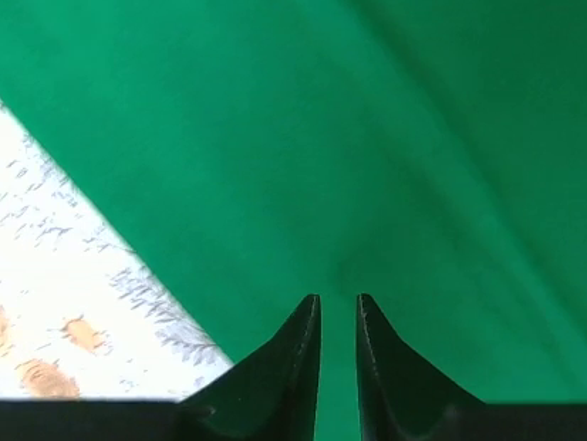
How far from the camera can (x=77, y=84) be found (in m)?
0.16

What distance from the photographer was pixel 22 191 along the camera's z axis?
0.19 m

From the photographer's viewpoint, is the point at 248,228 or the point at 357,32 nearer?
the point at 357,32

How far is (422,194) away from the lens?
14.5cm

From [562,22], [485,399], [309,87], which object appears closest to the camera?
[562,22]

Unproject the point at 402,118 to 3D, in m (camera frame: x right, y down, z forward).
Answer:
(0.028, -0.025, 0.139)

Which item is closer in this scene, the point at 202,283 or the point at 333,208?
the point at 333,208

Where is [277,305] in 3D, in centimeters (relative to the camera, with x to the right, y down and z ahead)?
(-0.5, 2.6, 17.5)

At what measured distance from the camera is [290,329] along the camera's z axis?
0.382ft

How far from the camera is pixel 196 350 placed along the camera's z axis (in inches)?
7.78

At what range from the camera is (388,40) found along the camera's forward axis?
0.435 feet

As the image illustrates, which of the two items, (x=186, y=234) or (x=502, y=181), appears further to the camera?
(x=186, y=234)

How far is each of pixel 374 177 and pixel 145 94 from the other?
0.07 metres

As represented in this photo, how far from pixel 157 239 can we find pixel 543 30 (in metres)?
0.12

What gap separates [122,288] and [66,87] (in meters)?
0.07

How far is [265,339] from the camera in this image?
182 mm

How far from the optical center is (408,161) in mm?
143

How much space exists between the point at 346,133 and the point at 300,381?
73mm

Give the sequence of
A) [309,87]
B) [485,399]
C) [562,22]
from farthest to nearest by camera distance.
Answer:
[485,399]
[309,87]
[562,22]

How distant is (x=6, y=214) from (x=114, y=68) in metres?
0.07

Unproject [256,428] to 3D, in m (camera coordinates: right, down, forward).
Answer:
(-0.004, 0.023, 0.060)

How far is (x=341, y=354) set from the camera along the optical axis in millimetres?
175
